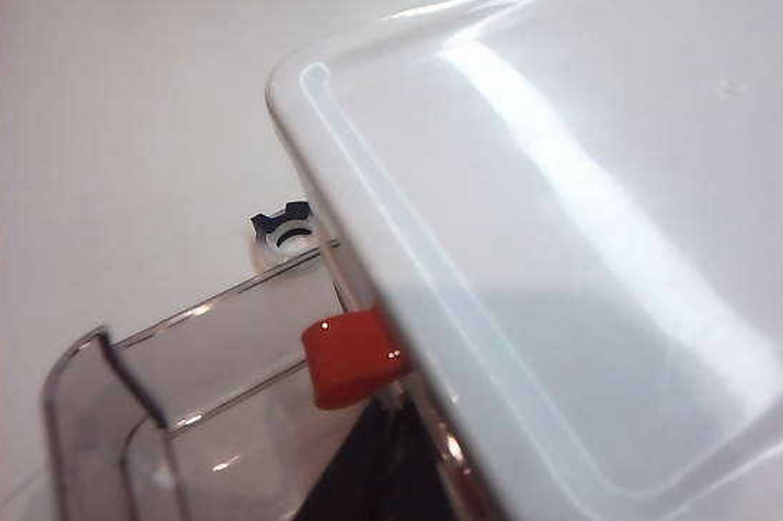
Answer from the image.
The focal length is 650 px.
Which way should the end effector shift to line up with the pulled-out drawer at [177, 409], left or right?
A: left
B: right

A

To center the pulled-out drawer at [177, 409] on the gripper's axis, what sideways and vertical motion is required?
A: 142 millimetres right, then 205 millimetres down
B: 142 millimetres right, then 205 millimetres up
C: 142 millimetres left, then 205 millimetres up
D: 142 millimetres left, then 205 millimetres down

D

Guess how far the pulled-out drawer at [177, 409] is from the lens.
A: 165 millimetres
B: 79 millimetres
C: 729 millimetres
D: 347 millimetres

D

